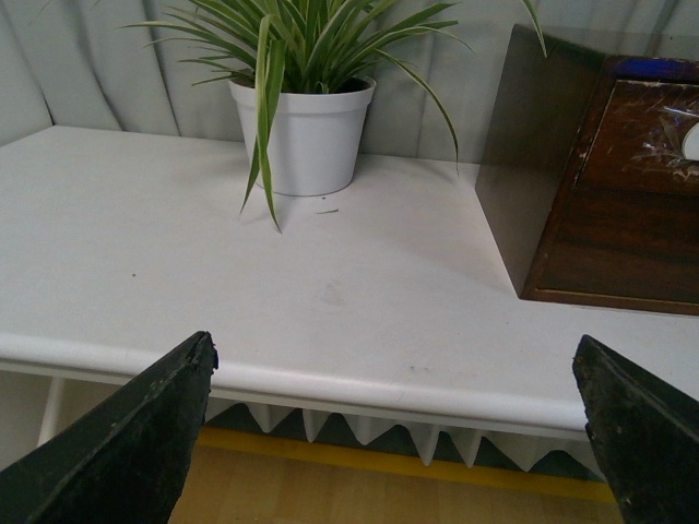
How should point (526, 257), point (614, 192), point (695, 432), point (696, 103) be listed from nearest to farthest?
1. point (695, 432)
2. point (696, 103)
3. point (614, 192)
4. point (526, 257)

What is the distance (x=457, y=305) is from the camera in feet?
1.278

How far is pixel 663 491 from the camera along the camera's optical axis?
2.96 inches

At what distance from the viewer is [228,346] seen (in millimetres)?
334

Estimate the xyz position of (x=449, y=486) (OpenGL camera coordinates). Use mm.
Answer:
(232, -506, -1003)

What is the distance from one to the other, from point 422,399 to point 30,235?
1.430ft

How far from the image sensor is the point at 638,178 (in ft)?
1.094

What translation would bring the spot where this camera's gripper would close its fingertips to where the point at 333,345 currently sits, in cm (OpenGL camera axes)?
(-2.1, -3.9, -23.8)

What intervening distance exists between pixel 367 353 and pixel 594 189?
21.9 cm

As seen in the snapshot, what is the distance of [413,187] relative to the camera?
1.979 ft

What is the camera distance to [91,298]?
374 mm

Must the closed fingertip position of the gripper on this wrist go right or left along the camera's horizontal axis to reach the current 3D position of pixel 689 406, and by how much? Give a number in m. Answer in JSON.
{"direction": "right", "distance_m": 0.050}

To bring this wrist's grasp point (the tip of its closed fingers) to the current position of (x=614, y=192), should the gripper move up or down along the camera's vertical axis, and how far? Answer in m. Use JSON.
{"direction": "up", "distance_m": 0.081}

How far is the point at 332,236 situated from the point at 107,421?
41.7 centimetres

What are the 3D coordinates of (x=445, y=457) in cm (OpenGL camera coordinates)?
(23.1, -45.8, -104.6)

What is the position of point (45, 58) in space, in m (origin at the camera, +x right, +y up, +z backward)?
(-0.473, 0.326, -0.672)

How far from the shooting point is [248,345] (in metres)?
0.336

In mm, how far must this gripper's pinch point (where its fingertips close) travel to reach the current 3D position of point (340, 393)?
220

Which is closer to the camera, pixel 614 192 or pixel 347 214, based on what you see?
pixel 614 192

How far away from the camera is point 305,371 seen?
316mm

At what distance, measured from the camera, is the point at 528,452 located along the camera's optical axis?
93.8 cm

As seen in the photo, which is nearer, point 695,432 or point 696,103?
point 695,432

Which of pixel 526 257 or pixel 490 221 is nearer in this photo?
pixel 526 257

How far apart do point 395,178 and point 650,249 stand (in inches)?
13.34

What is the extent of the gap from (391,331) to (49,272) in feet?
1.053

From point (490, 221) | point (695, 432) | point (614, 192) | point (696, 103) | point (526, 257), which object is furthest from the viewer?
point (490, 221)

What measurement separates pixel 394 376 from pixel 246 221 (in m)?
0.271
